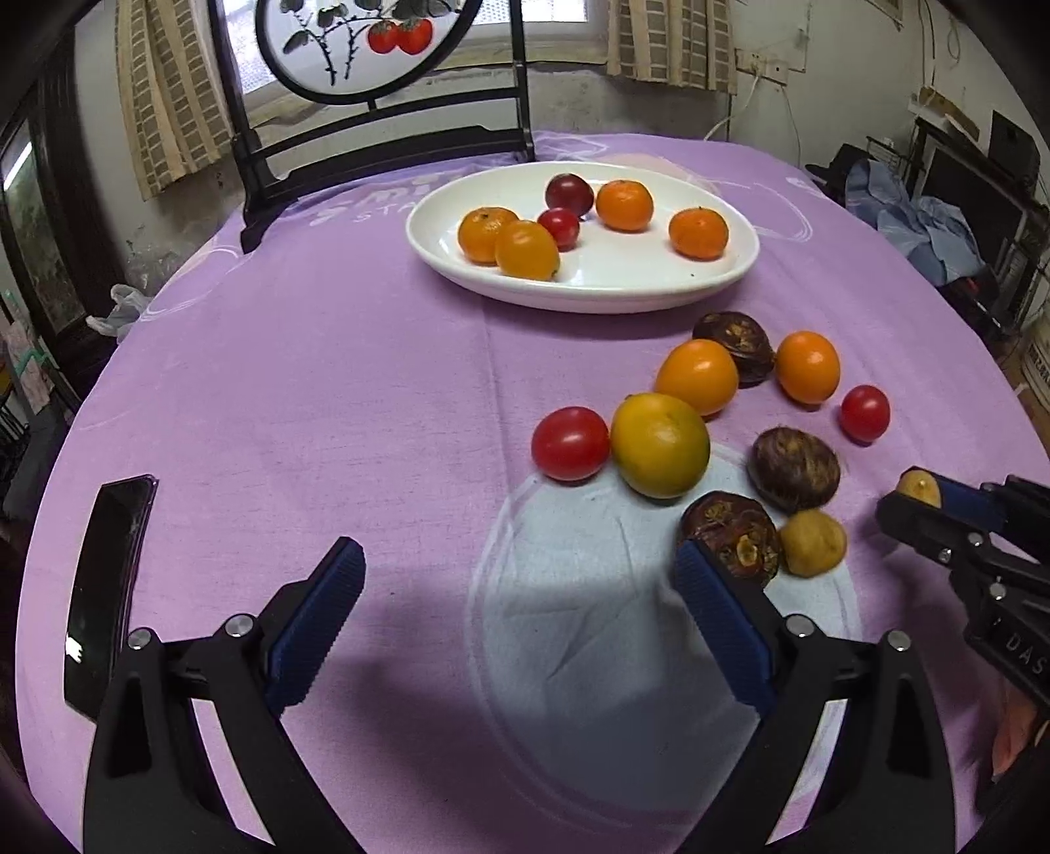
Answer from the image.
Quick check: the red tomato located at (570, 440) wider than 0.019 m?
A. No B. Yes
B
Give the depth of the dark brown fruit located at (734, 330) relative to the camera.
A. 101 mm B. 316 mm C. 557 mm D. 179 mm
D
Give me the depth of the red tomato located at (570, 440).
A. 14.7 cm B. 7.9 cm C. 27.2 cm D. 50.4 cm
A
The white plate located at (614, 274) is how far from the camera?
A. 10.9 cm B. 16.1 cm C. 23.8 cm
C
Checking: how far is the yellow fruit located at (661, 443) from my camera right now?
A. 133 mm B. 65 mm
A
